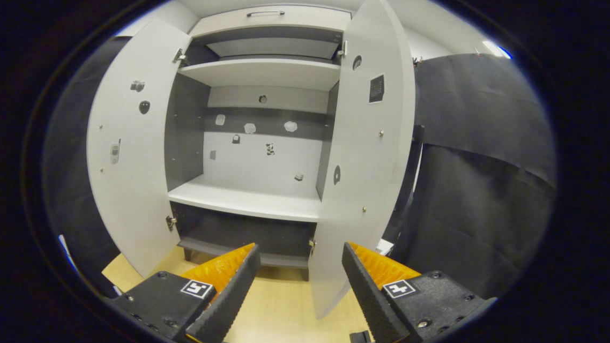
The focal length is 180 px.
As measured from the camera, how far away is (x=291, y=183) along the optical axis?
2.174 ft

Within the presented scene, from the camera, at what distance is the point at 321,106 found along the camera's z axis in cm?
59.9

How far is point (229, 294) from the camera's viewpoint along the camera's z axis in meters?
0.065

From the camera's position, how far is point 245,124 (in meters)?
0.597

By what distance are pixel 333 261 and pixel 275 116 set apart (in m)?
0.553

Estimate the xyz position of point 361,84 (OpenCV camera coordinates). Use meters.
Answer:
(0.094, -0.162, 0.240)

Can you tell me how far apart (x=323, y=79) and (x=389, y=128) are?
1.363 feet

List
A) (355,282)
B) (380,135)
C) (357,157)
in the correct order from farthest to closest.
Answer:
(357,157) > (380,135) > (355,282)

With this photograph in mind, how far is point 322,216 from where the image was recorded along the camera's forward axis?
0.423 metres

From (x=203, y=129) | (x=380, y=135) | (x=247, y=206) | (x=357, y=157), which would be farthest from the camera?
(x=203, y=129)

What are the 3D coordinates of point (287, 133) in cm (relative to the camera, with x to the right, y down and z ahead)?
(-6.3, -16.0, 61.6)

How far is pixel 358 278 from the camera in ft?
0.305

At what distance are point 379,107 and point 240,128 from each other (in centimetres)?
54.1

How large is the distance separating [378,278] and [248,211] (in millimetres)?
405

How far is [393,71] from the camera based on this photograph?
0.463 feet

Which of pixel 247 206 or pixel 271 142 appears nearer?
pixel 247 206

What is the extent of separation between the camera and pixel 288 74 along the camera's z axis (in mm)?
454

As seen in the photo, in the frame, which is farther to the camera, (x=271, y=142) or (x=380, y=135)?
(x=271, y=142)

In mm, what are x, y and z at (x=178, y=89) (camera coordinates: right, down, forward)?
(-378, -292, 359)

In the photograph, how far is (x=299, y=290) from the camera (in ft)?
1.488

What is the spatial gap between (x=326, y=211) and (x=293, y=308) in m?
0.366

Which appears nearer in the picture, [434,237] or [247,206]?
[247,206]

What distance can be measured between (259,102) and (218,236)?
59.1cm
